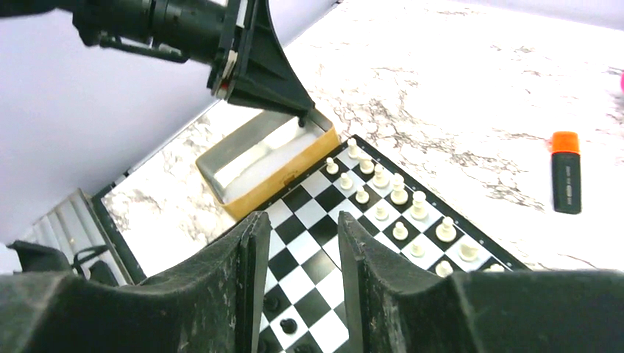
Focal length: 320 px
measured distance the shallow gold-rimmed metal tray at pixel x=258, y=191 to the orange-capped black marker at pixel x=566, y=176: 0.359 meters
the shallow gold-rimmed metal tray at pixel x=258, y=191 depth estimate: 0.418 meters
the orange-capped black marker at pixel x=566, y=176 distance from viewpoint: 0.347 meters
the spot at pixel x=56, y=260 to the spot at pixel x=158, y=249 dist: 0.130 meters
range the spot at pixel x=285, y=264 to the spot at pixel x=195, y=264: 0.300 meters
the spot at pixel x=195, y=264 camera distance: 0.085 meters
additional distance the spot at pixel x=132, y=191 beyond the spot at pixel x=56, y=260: 0.205 meters
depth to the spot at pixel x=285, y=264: 0.375 meters
